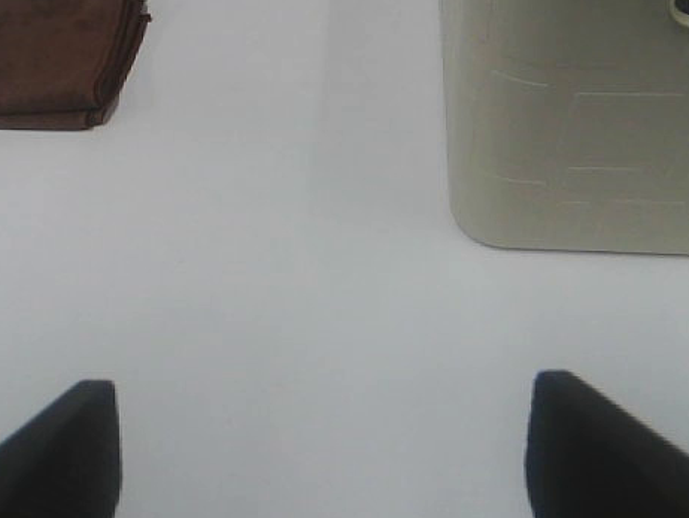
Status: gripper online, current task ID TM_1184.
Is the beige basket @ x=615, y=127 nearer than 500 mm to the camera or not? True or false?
true

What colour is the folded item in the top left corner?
Brown

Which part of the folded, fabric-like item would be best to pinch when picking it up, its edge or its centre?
Edge

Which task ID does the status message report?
The current task ID is TM_1184.

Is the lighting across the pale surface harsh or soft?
The lighting is soft and fairly even.

